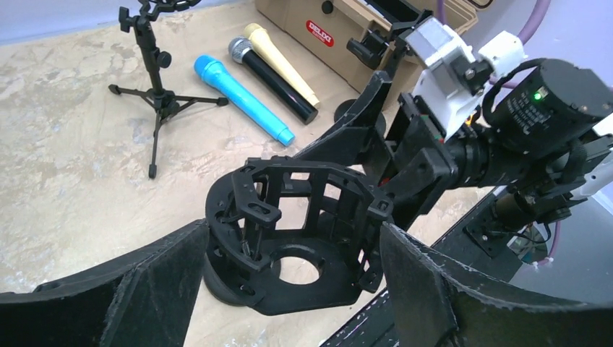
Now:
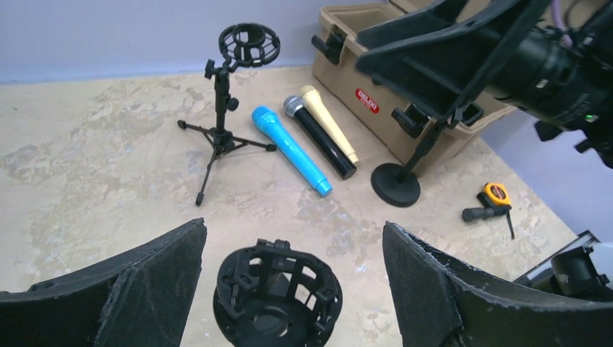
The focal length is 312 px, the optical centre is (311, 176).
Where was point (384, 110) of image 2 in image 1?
[339, 42]
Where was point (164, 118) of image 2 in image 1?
[92, 84]
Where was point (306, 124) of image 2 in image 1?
[256, 69]
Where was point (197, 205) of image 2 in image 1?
[152, 178]
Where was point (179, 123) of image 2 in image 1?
[111, 88]
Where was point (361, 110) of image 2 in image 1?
[315, 44]
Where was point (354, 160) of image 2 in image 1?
[314, 101]
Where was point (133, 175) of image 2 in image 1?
[70, 156]
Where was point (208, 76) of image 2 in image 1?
[125, 29]
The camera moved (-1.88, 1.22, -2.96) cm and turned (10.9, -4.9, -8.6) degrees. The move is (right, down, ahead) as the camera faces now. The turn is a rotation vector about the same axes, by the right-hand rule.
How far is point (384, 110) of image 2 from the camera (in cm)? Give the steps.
Match in image 1: (339, 42)
Lens distortion: small
With the camera's turn undone = (339, 42) rotated by (-10.9, 4.9, 8.6) degrees = (378, 114)
Disparity in x = 378 - 384 = -6 px, too small to triangulate
Depth by eye ~ 68.6 cm
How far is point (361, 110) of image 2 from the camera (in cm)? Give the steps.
Match in image 1: (315, 44)
Lens distortion: small
With the camera's turn undone = (315, 44) rotated by (-10.9, 4.9, 8.6) degrees = (355, 113)
Disparity in x = 355 - 361 = -6 px, too small to triangulate
Depth by eye ~ 74.8 cm
